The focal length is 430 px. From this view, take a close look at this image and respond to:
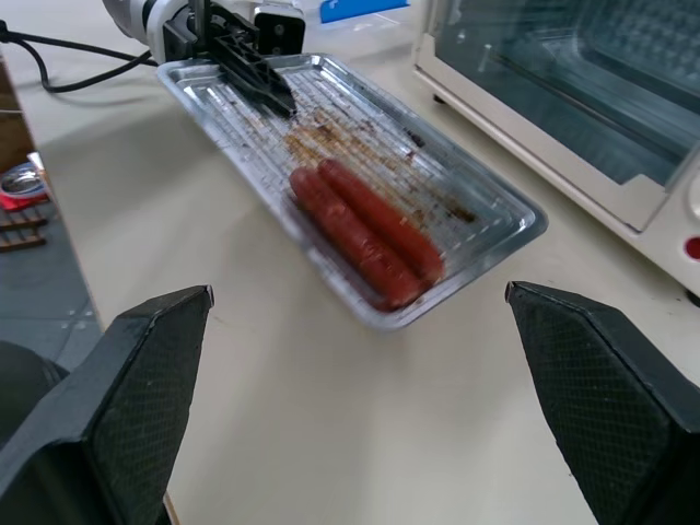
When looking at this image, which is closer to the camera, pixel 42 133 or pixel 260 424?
pixel 260 424

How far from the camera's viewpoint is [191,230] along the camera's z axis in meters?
0.29

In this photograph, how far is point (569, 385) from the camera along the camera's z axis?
7.6 cm

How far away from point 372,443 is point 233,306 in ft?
0.36

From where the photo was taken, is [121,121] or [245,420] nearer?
[245,420]

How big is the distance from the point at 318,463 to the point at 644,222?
0.26 m

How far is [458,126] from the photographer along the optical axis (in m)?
0.42

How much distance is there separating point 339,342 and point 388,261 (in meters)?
0.06

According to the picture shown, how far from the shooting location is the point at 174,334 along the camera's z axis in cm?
8.0

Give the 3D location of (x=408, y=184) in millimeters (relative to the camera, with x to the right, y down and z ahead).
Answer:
(43, -52, 288)

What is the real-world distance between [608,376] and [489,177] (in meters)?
0.24

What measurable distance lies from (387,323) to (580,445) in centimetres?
12.6

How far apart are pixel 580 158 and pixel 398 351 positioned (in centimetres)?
20.9

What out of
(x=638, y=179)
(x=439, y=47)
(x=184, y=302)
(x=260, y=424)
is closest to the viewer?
(x=184, y=302)

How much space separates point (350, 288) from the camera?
0.686 feet

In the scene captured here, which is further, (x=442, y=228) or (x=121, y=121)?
(x=121, y=121)

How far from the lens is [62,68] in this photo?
396 millimetres

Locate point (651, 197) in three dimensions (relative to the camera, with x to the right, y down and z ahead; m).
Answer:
(0.202, -0.043, 0.281)

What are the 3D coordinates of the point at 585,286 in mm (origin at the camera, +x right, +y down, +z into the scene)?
(166, 16, 295)

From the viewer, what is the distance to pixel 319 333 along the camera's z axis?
245 mm

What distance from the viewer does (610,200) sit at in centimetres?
30.4

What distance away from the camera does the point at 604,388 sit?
0.07 meters

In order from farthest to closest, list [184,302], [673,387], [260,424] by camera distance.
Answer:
[260,424]
[184,302]
[673,387]
